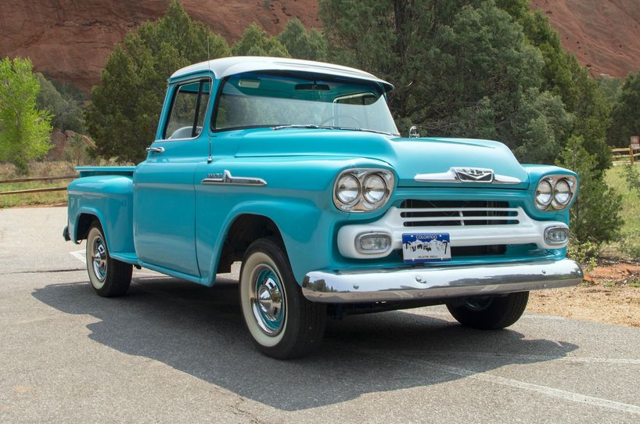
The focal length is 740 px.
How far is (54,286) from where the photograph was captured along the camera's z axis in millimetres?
8352

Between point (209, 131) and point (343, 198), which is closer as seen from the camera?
point (343, 198)

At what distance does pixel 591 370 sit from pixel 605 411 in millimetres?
819

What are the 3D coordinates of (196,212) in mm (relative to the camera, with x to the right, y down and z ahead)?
(-925, 3, 5520)

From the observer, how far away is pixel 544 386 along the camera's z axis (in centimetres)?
421

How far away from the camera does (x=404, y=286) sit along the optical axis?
13.8ft

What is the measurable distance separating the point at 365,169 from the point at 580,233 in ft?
25.9

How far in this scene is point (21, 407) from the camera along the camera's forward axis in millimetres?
4047

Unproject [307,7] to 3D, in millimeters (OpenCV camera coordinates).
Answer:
(-1355, -21466, 77176)

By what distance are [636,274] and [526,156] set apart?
41.1 ft

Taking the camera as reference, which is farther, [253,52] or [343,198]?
[253,52]

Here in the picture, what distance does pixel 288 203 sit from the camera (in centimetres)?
457

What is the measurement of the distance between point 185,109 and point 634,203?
602 inches

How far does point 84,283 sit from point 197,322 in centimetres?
294

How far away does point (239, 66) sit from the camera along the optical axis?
5.82 meters

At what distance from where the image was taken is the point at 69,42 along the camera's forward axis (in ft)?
234

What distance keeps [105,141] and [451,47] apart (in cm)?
2259

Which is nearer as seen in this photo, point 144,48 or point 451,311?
point 451,311

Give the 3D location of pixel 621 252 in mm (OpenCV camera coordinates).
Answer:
(4981, 665, 12149)

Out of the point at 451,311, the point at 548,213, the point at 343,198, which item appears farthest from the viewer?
the point at 451,311

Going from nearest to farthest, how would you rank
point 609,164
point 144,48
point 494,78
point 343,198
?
point 343,198
point 494,78
point 609,164
point 144,48

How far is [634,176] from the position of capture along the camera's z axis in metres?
13.0

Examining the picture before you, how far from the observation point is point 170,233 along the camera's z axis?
5.92 metres
